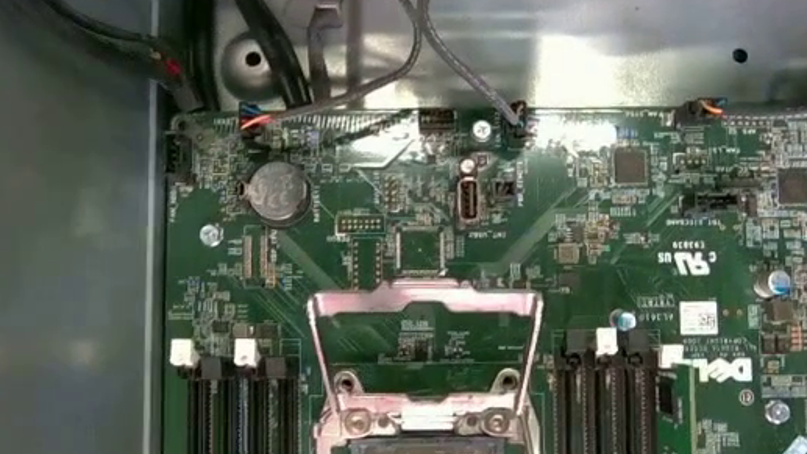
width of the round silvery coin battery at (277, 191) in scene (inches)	0.9
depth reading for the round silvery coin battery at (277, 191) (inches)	8.2
